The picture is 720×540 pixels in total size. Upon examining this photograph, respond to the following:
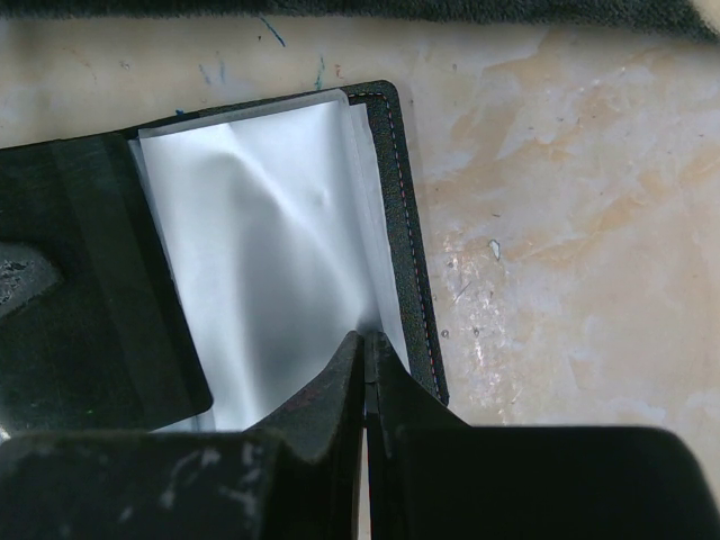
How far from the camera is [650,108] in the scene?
0.156 metres

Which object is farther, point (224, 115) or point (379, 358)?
point (224, 115)

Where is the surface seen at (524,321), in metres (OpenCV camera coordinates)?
(0.054, 0.017, 0.157)

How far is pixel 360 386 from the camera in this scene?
103mm

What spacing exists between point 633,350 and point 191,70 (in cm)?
16.9

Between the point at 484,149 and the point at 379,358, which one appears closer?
the point at 379,358

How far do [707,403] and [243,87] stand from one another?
0.610 ft

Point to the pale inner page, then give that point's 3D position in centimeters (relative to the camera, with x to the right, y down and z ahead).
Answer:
[263, 225], at (-2.8, -1.3, 14.3)

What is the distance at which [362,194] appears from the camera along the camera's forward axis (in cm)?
14.3

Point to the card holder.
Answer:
[72, 281]

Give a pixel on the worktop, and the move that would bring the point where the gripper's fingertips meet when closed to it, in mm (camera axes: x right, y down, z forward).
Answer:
(635,225), offset (89, -36, 8)

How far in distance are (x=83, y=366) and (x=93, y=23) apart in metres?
0.102

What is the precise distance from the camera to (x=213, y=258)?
14.5cm

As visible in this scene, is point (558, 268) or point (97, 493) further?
point (558, 268)

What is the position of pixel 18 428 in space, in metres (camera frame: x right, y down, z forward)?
(-0.097, 0.045, 0.140)

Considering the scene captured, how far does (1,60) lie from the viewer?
14.9cm

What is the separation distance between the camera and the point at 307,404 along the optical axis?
89 millimetres

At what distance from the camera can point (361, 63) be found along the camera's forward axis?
0.152 m

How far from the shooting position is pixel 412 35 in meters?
0.153

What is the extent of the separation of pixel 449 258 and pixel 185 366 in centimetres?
8.8
